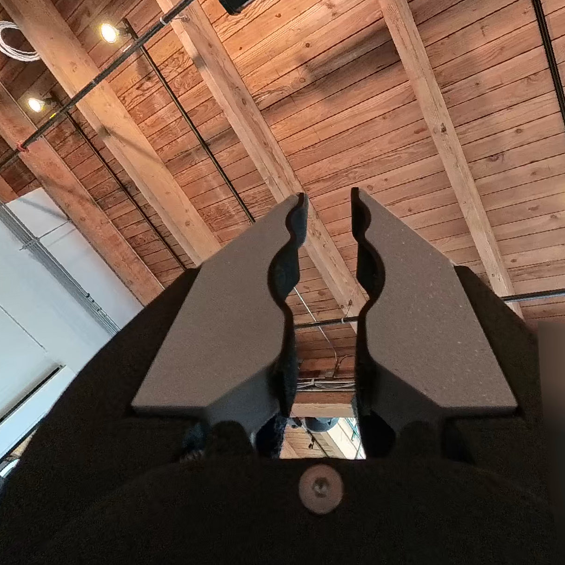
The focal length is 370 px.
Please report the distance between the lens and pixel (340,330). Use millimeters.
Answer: It's 3791 millimeters away.
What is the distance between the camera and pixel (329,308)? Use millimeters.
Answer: Its depth is about 3675 millimeters.
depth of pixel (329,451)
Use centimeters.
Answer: The depth is 519.2 centimeters.
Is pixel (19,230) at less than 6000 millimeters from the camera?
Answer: Yes.
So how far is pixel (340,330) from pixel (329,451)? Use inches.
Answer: roughly 86.3 inches
